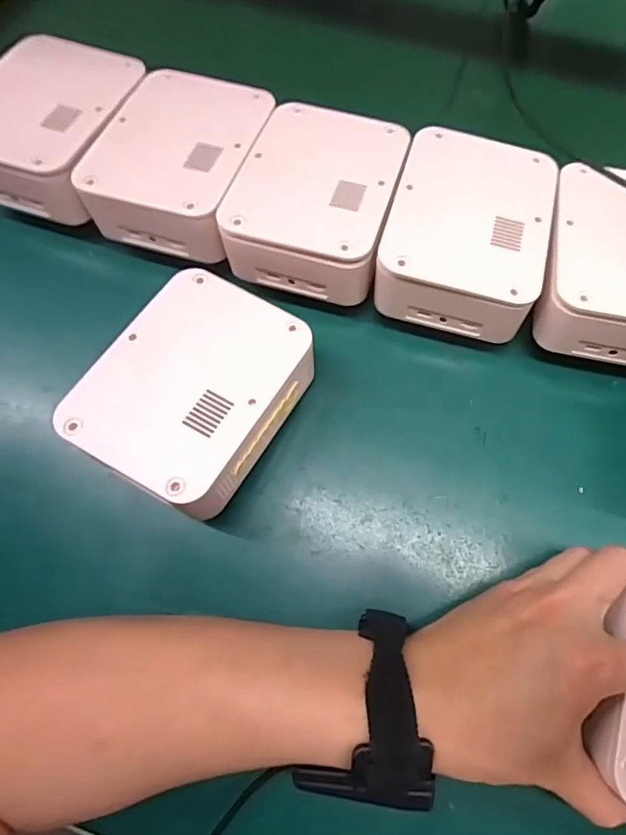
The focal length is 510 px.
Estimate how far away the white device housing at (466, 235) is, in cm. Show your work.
Opposite edges: (492, 139), (444, 331)
Physical size ≈ 12.9 cm
Apparent size = √((492 − 444)² + (331 − 139)²) = 198 px
Distance from the camera = focal length × physical size ÷ apparent size = 510 × 12.9 ÷ 198 = 33.2 cm
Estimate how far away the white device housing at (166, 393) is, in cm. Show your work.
Opposite edges: (252, 293), (127, 477)
Physical size ≈ 13.6 cm
Apparent size = √((252 − 127)² + (477 − 293)²) = 222 px
Distance from the camera = focal length × physical size ÷ apparent size = 510 × 13.6 ÷ 222 = 31.2 cm
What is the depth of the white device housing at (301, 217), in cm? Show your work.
Opposite edges: (329, 109), (280, 290)
Physical size ≈ 12.5 cm
Apparent size = √((329 − 280)² + (290 − 109)²) = 188 px
Distance from the camera = focal length × physical size ÷ apparent size = 510 × 12.5 ÷ 188 = 33.9 cm
